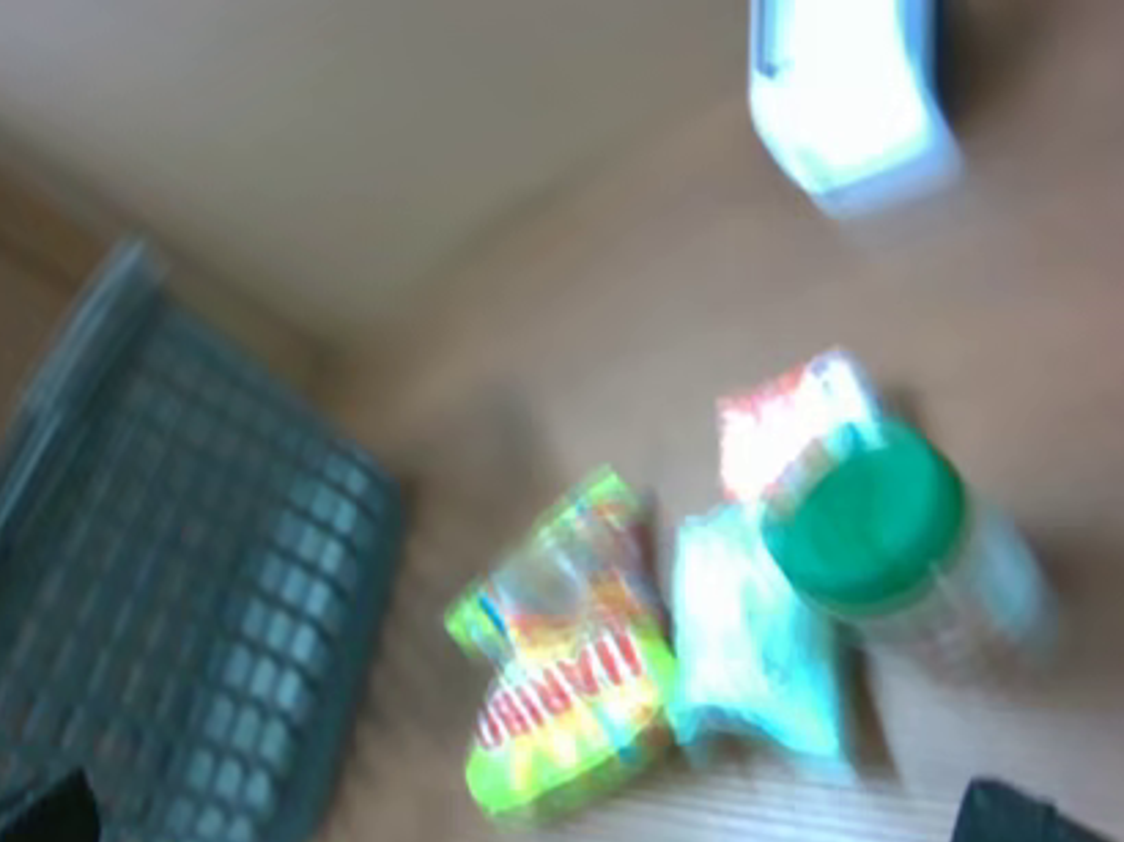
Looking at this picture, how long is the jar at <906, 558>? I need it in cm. I make the jar at <906, 558> about 10cm.
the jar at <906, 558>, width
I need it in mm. roughly 61mm
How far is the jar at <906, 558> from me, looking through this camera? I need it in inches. Maybe 11in.
